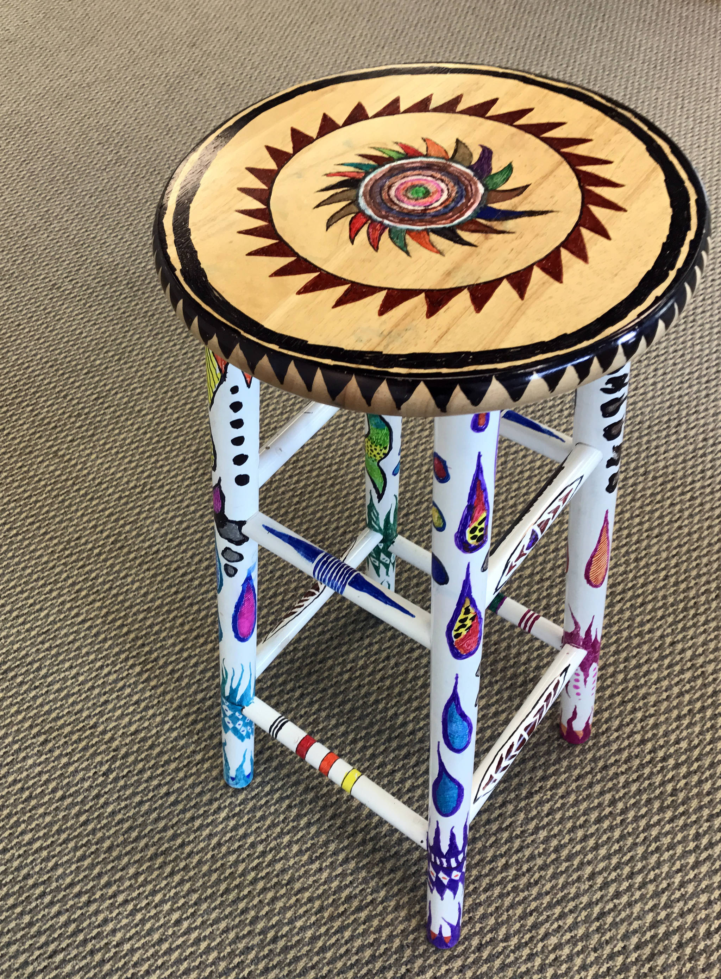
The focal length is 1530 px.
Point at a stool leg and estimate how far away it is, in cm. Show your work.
Pixel: (457, 650)
Endpoints: (442, 948), (465, 415)
Size in pixels = sqrt((465 - 442)**2 + (948 - 415)**2) = 533 px
Physical size ~ 45.0 cm
Depth = focal length * physical size / size in pixels = 1530 * 45.0 / 533 = 129.2 cm
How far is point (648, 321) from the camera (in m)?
1.158
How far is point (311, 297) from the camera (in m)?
1.192
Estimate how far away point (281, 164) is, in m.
1.338
